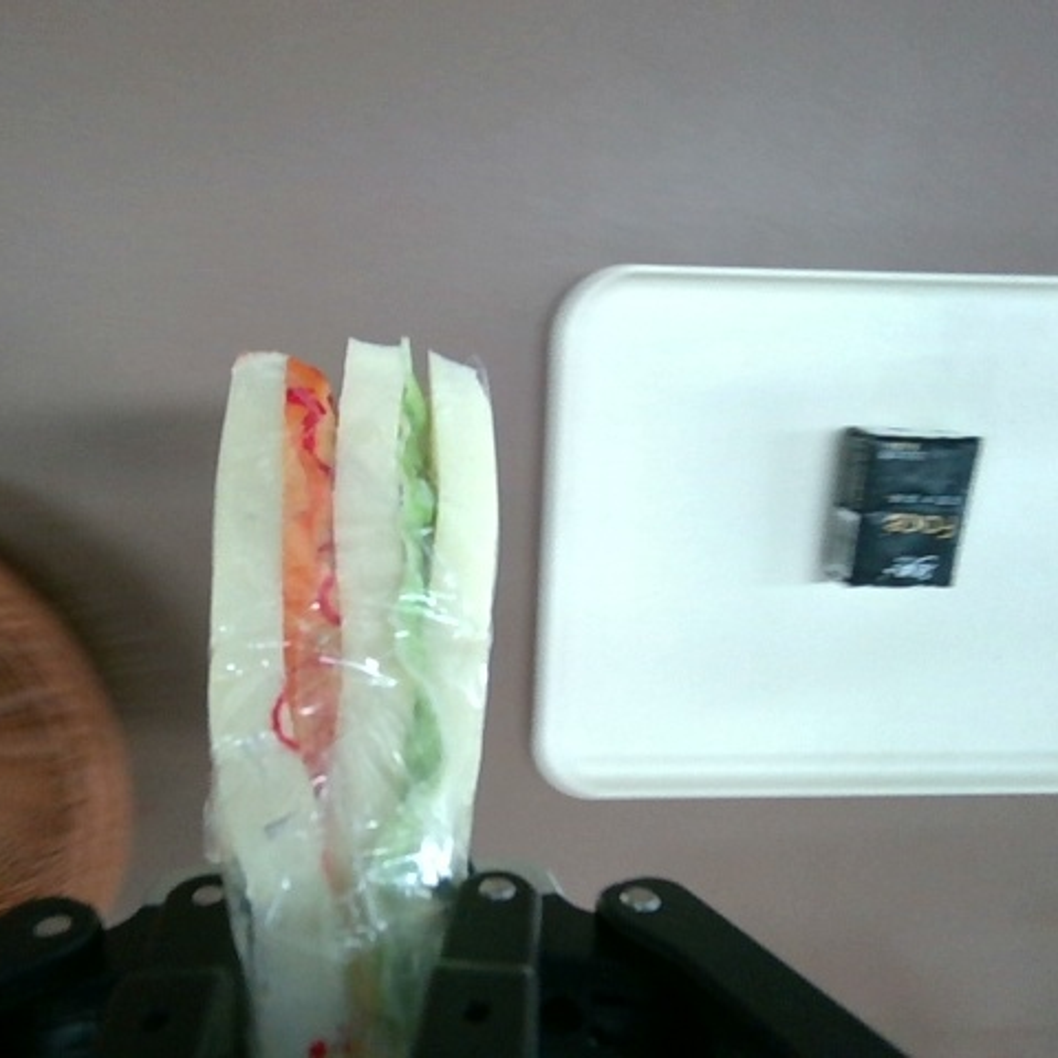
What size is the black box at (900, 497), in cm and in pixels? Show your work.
Physical span: about 7.1 cm
Edge pixels: (893, 586), (906, 435)
Span in pixels = sqrt((906 - 893)^2 + (586 - 435)^2) = 152 px
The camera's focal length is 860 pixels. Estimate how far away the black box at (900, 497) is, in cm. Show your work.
Distance from the camera = focal length * physical span / span in pixels = 860 * 7.1 / 152 = 40.2 cm
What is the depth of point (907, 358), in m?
0.403
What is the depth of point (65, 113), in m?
0.364
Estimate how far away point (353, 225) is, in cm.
38.0
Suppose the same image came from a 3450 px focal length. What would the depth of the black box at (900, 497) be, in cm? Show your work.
Distance from the camera = focal length * physical span / span in pixels = 3450 * 7.1 / 152 = 161.2 cm
